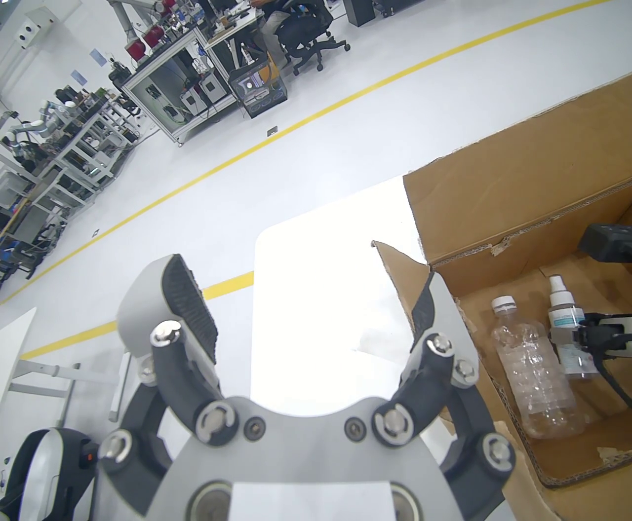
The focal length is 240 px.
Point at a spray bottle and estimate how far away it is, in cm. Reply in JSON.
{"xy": [562, 311], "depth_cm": 29.4}
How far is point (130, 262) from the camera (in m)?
2.21
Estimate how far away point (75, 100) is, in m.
3.96
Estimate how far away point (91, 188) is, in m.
3.79
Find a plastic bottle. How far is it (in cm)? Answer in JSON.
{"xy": [532, 376], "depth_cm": 29.2}
